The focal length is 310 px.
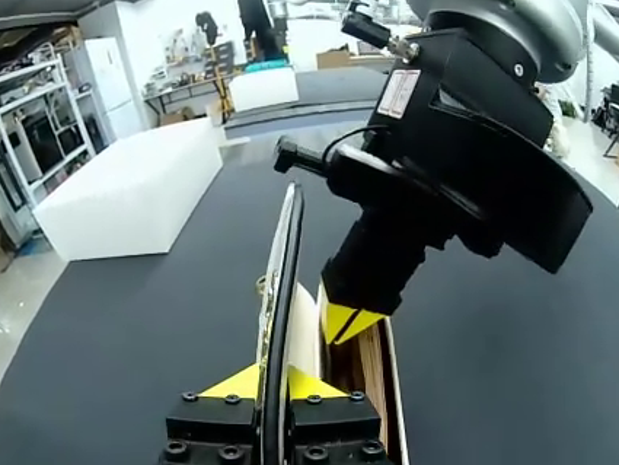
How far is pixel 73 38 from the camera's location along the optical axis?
9.886ft

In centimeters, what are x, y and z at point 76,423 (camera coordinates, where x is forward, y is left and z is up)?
(23.5, 27.4, -22.6)

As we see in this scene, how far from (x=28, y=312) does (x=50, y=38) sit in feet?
13.60

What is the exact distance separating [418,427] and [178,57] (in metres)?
5.93

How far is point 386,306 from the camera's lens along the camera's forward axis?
182mm

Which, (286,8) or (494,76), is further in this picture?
(286,8)

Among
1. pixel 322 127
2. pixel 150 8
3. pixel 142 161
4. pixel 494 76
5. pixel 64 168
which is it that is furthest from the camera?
pixel 150 8

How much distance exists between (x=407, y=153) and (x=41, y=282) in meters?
3.09

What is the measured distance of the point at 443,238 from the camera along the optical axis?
0.518 ft

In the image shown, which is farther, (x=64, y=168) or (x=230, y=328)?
(x=64, y=168)

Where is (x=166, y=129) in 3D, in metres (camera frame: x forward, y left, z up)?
(0.728, 0.371, 0.284)

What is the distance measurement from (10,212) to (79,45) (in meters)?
2.64

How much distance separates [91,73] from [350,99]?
4054mm

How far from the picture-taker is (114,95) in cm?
375.2

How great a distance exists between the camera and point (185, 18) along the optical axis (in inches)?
165.04

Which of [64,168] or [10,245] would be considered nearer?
[10,245]

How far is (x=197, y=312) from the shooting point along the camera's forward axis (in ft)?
1.26

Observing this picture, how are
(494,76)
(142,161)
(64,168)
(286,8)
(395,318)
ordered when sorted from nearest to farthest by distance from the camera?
(494,76)
(395,318)
(142,161)
(286,8)
(64,168)

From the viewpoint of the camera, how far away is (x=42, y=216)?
0.46 meters

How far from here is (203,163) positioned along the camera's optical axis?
0.68 m

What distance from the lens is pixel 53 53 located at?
2.42 m

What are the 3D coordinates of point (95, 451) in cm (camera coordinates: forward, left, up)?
(21.1, 22.8, -23.7)

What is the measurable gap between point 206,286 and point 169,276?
0.08 meters
